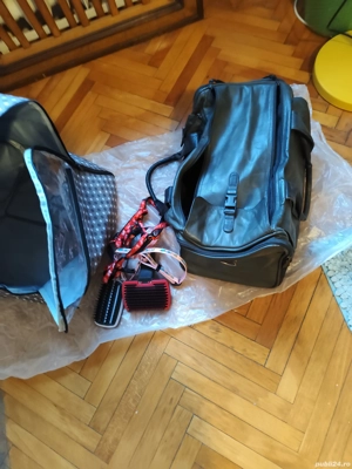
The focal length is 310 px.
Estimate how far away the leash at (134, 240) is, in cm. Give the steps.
Opposite edges: (157, 210), (103, 282)
Physical size ≈ 27.7 cm
Size in the image = √((157 − 103)² + (282 − 210)²) = 90 px
Depth = focal length × physical size / size in the image = 310 × 27.7 / 90 = 95.4 cm
